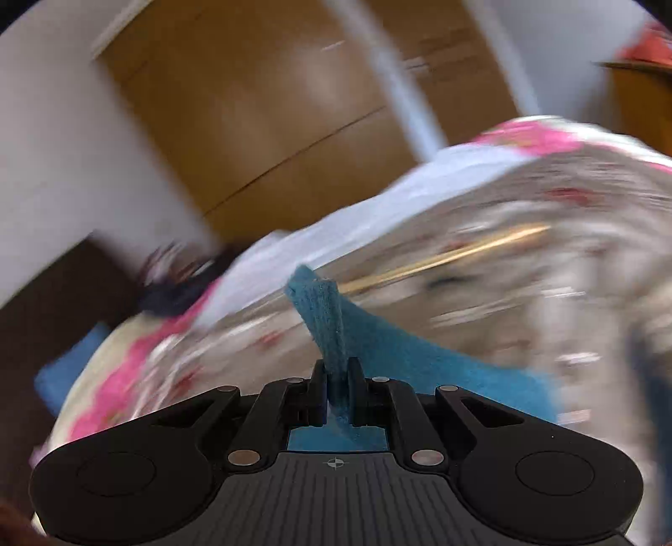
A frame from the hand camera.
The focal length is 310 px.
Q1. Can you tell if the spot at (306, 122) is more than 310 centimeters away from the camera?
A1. No.

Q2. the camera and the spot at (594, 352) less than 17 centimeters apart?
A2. No.

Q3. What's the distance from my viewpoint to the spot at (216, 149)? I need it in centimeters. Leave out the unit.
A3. 186.6

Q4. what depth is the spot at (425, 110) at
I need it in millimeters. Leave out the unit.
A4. 2052

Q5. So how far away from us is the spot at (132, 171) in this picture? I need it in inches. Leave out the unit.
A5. 65.0

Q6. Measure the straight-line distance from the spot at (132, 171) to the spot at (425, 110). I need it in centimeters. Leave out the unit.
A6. 215.6

